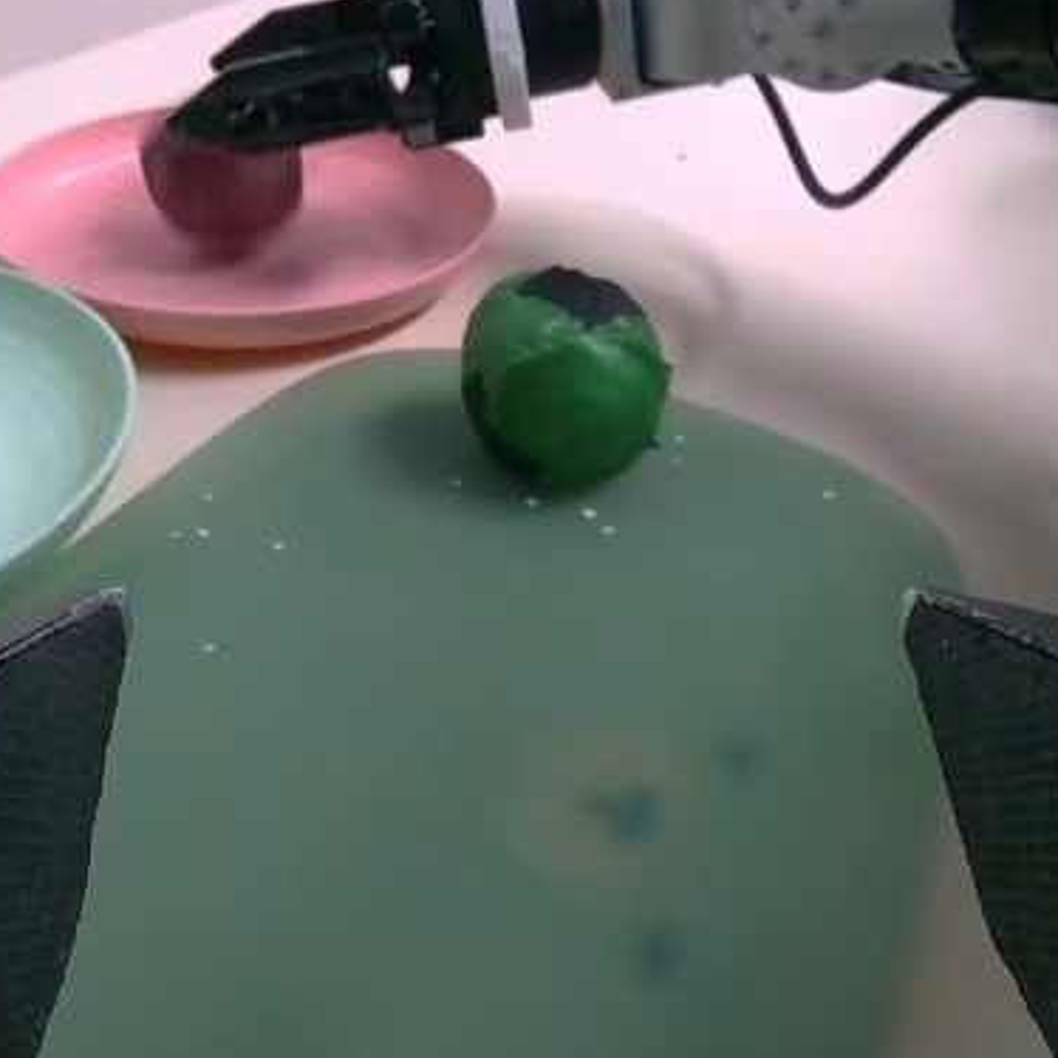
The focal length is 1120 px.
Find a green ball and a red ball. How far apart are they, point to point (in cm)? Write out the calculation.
Green ball: pixel (564, 371), depth ≈ 28.2 cm
Red ball: pixel (230, 199), depth ≈ 39.2 cm
Offset in the image plane ≈ 12.8 cm
Depth offset = 39.2 - 28.2 = 11.0 cm
Total distance = sqrt(offset in the image plane^2 + depth offset^2) = sqrt(12.8^2 + 11.0^2) = 16.9 cm
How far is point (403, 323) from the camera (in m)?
0.39
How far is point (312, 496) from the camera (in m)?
0.31
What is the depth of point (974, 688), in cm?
9.0
